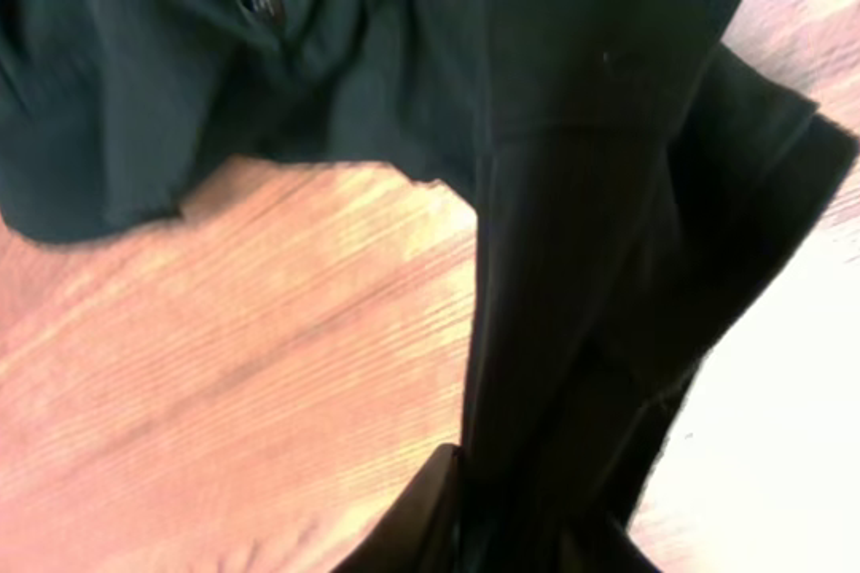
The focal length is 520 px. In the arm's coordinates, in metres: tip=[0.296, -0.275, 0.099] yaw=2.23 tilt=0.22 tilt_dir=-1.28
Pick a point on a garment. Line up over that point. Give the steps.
Garment: pixel (645, 167)
Where the gripper would land: (521, 401)
Error right in the image ≈ 0.025 m
Error up in the image ≈ 0.044 m
Image right, in the arm's axes = (cos(yaw), sin(yaw)) = (cos(2.23), sin(2.23)) = (-0.612, 0.790)
Image up, in the arm's axes = (-sin(yaw), cos(yaw)) = (-0.790, -0.612)
Move = error right * image right + error up * image up = 0.025 * (-0.612, 0.790) + 0.044 * (-0.790, -0.612) = (-0.050, -0.007) m
New position = tip + move = (0.296, -0.275) + (-0.050, -0.007) = (0.246, -0.282) m
Length of the move = sqrt((-0.050)^2 + (-0.007)^2) = 0.050 m
Lined up before moving (within 0.02 m)? 0.050 >= 0.02, so no
